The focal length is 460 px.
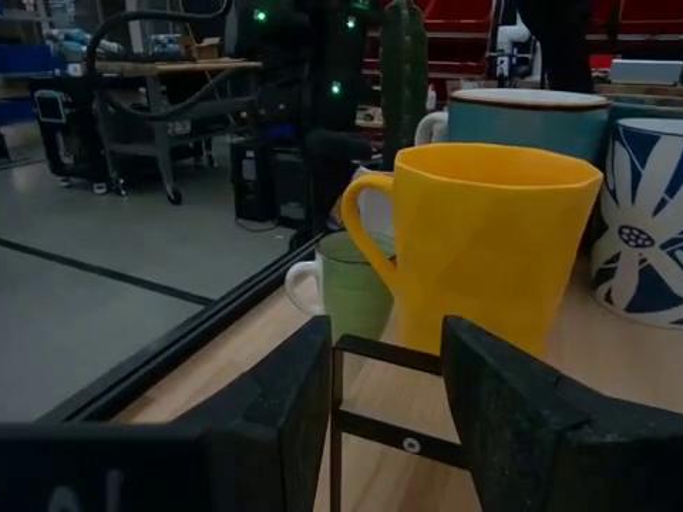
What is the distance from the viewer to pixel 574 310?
275mm

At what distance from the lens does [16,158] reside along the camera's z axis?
456.9 centimetres

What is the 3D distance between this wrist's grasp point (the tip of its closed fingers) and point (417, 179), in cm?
9.1

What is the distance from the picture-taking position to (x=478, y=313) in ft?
0.639

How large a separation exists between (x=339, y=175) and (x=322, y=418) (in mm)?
372

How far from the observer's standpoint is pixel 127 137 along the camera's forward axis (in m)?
3.718

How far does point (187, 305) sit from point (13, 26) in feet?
13.944

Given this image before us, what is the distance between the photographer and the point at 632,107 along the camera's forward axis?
0.909ft

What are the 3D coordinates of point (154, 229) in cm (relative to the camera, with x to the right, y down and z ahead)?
(-126.9, -17.8, 315.4)

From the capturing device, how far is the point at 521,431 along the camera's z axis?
0.067 meters

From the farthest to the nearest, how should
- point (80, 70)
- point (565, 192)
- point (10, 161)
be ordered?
point (10, 161) > point (80, 70) > point (565, 192)

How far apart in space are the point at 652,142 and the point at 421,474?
25.3 centimetres

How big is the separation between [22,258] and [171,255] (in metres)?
0.846

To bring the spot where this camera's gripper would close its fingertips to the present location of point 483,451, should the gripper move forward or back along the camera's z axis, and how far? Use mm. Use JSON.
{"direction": "back", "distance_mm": 27}

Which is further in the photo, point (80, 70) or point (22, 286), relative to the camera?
point (80, 70)

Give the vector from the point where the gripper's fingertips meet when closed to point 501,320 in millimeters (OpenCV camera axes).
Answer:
(56, 8, 85)

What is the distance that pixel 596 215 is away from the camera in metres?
0.277

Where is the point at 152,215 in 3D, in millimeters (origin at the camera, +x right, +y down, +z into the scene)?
(-1385, -298, 3417)

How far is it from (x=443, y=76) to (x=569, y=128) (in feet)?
11.618

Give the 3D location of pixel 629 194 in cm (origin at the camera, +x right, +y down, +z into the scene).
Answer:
(15.5, -3.3, 24.3)

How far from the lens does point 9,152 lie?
4.467 m

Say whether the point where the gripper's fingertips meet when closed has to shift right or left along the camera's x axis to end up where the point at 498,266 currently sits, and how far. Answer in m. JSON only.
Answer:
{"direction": "right", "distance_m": 0.050}

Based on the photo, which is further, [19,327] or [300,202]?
[300,202]

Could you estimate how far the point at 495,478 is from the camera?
0.077 meters

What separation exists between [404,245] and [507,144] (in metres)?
0.099

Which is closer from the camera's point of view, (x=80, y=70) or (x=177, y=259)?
(x=177, y=259)

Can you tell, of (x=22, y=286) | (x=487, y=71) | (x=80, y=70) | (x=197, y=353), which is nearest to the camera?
(x=197, y=353)
